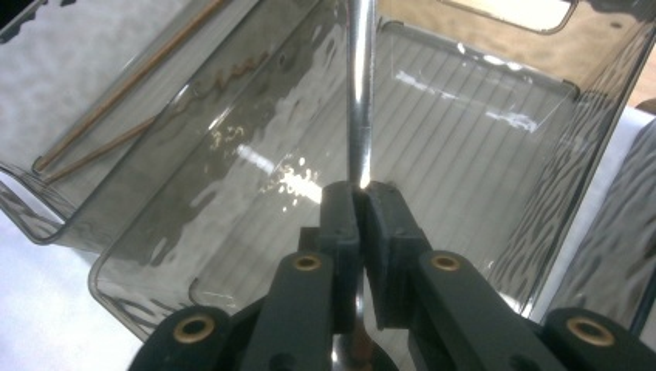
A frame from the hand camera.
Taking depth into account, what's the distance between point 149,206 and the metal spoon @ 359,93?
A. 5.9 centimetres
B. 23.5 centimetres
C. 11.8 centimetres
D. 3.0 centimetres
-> C
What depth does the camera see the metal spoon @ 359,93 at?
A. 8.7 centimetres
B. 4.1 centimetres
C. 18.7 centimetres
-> A
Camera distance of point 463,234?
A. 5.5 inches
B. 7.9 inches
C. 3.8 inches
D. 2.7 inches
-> B
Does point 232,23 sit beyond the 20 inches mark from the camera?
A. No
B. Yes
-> A
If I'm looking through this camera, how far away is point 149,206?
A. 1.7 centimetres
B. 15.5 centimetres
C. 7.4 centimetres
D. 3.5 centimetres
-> B
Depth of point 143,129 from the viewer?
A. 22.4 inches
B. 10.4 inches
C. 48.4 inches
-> B
